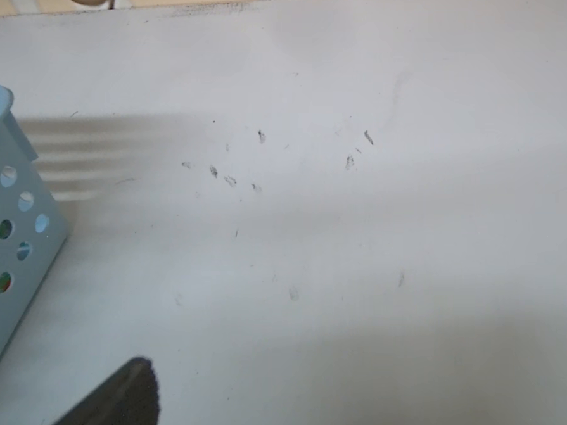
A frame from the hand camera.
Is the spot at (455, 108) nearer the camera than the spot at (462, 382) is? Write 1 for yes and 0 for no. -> 0
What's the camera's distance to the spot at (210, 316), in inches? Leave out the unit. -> 8.4
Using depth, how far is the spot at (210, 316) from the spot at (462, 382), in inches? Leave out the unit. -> 4.5
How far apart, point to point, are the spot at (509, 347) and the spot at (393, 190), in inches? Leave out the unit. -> 3.9
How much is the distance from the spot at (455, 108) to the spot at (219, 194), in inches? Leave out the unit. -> 6.8
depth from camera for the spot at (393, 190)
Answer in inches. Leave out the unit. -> 9.7
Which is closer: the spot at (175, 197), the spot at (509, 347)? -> spot at (509, 347)
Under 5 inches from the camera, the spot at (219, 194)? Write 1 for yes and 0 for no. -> 0
